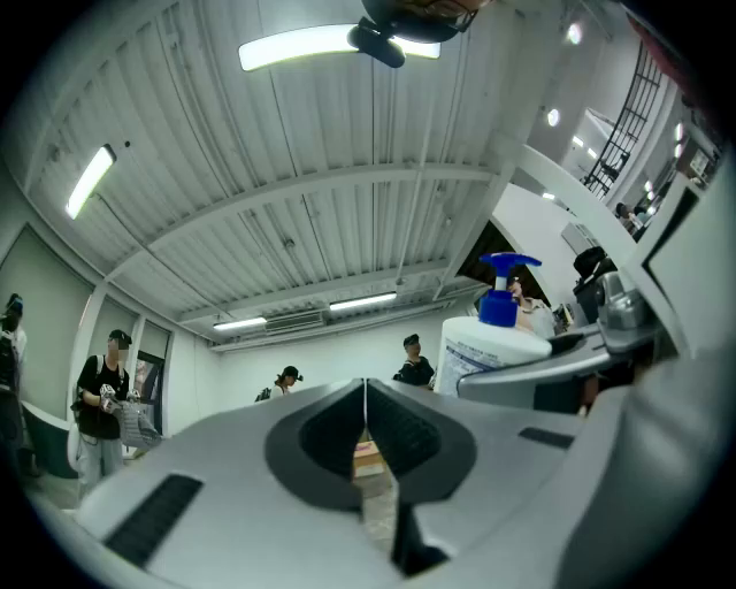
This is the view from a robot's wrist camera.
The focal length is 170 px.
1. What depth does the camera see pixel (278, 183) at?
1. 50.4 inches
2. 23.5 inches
1.
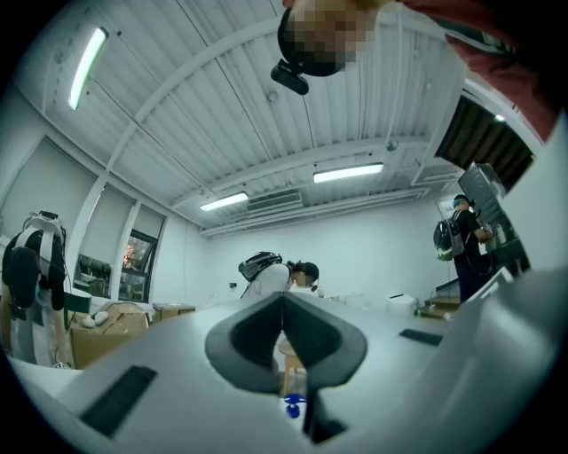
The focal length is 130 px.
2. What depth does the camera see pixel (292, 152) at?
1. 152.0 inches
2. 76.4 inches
2.
